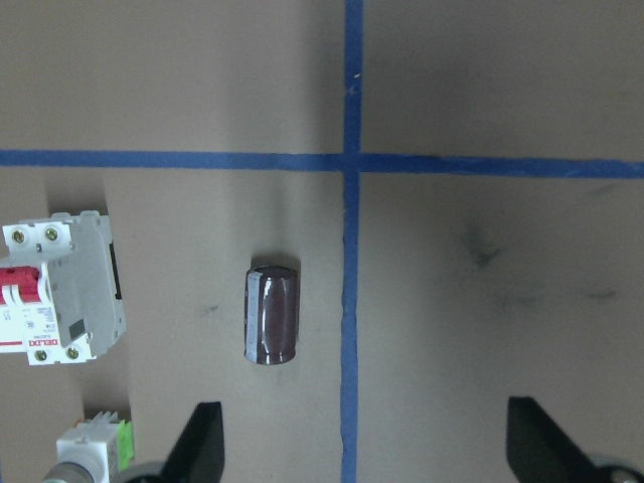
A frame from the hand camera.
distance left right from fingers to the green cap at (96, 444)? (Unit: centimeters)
left by 14.6
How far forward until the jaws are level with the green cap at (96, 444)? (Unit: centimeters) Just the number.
10.4
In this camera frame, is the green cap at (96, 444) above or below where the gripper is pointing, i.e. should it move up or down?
down
